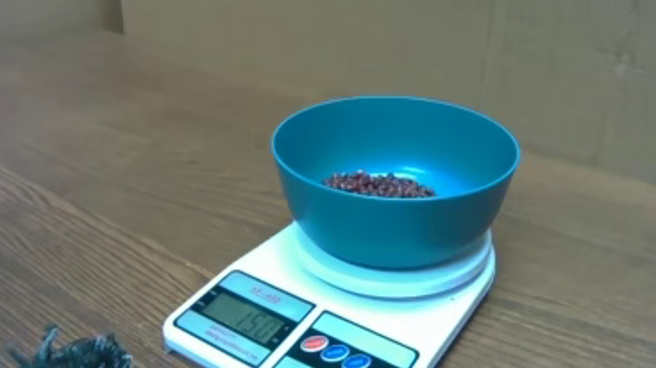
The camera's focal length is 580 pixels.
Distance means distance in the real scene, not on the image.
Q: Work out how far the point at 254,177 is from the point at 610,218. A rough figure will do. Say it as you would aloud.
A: thirty-three centimetres
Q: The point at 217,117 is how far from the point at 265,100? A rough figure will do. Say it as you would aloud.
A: eight centimetres
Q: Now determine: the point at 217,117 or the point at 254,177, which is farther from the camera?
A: the point at 217,117
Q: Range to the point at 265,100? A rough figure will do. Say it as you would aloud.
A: seventy-six centimetres
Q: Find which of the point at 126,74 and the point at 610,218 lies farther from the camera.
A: the point at 126,74
